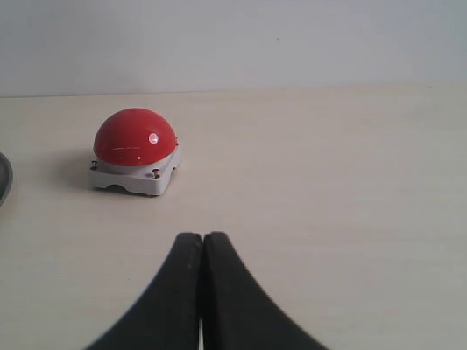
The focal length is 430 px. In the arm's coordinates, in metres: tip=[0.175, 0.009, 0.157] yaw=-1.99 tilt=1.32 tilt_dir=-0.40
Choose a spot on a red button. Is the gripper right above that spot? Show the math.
Red button: pixel (136, 136)
Where the gripper would land: below the image
Offset right in the image ≈ -0.073 m
Offset up in the image ≈ 0.290 m
Image right, in the arm's axes = (cos(yaw), sin(yaw)) = (cos(-1.99), sin(-1.99)) = (-0.407, -0.913)
Image up, in the arm's axes = (-sin(yaw), cos(yaw)) = (0.913, -0.407)
Move = offset right · image right + offset up · image up = -0.073 · (-0.407, -0.913) + 0.290 · (0.913, -0.407) = (0.294, -0.051) m
New position = tip + move = (0.175, 0.009) + (0.294, -0.051) = (0.469, -0.042) m
Length of the move = √(0.294² + (-0.051)²) = 0.298 m
Lined up (within 0.02 m)? 0.298 ≥ 0.02, so no
